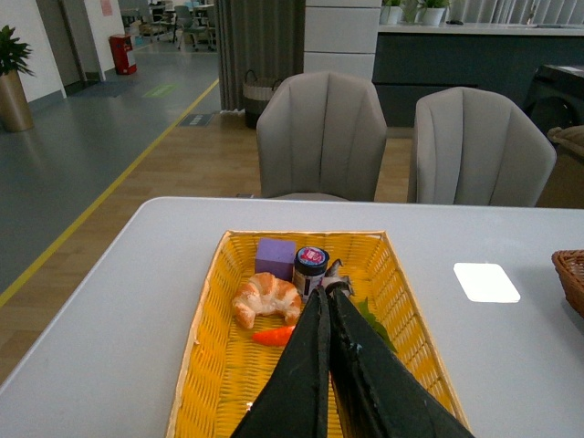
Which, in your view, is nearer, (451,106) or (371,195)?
(451,106)

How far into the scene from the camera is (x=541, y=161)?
109.0cm

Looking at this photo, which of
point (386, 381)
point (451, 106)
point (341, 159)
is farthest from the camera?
point (341, 159)

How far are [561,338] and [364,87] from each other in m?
0.867

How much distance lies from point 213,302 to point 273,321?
92 mm

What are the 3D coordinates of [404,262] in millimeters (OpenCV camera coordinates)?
(209, 72, 669)

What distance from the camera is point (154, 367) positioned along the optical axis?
472mm

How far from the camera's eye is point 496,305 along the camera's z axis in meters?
0.574

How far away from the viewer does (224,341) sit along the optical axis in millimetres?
479

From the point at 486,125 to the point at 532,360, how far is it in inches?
33.56

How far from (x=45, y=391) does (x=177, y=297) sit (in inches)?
8.07

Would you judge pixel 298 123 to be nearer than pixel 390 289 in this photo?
No

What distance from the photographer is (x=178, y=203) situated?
0.864m

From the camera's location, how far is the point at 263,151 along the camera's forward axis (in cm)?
122.8

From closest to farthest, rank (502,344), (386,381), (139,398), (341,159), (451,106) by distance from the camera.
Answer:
(386,381) → (139,398) → (502,344) → (451,106) → (341,159)

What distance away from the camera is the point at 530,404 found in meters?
0.433

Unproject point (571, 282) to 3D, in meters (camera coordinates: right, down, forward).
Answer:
(0.418, 0.088, 0.537)

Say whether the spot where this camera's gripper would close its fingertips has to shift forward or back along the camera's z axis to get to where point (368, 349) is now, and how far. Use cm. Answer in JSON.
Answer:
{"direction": "back", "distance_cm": 2.8}

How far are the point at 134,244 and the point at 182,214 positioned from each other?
133 mm

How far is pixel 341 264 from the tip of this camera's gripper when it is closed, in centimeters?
48.3

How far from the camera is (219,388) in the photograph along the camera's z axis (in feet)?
1.398

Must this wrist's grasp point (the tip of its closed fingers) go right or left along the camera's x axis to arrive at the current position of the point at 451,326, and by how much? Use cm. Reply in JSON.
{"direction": "right", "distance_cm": 22.7}

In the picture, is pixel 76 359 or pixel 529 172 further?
pixel 529 172

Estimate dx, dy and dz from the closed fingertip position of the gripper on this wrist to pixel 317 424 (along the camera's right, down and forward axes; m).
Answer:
(-0.005, 0.011, -0.044)

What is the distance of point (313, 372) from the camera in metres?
0.067

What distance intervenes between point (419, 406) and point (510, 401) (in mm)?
482

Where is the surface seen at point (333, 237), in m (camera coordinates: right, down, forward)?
(0.072, 0.024, 0.619)
